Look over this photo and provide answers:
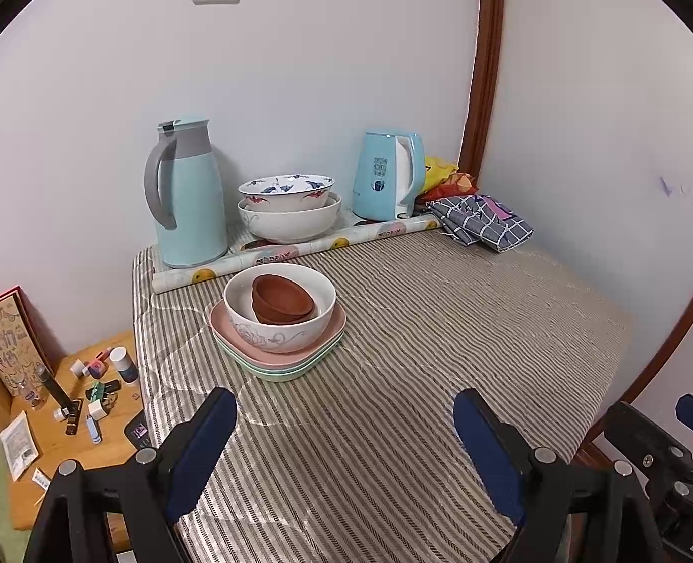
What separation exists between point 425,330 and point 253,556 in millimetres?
344

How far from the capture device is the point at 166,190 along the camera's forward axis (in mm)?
399

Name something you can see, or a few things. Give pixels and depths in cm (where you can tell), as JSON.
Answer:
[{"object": "brown bowl", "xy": [282, 300]}, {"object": "pink plate", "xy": [325, 337], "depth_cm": 33.5}, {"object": "green plate", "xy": [280, 374], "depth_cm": 29.7}, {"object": "teal thermos jug", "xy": [190, 196], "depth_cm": 42.1}, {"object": "blue kettle", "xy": [388, 176], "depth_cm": 63.1}, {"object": "low wooden side table", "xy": [119, 433], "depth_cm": 36.4}]

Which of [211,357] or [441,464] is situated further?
[211,357]

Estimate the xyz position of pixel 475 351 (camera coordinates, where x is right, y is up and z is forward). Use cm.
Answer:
(17.4, -9.2, 38.2)

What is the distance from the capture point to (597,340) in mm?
430

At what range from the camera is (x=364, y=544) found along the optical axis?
7.18 inches

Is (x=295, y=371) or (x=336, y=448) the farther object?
(x=295, y=371)

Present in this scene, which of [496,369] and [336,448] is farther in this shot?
[496,369]

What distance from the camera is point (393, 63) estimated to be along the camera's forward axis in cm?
62.7

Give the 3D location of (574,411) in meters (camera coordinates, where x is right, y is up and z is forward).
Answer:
(0.306, -0.165, 0.301)

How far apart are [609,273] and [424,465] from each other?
0.794m

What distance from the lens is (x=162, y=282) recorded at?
0.411 m

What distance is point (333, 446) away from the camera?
10.24 inches

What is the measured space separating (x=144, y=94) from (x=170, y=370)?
46.8cm

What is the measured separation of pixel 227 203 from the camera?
23.54 inches

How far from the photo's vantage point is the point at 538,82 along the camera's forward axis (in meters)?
0.647

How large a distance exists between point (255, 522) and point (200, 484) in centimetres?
18.4
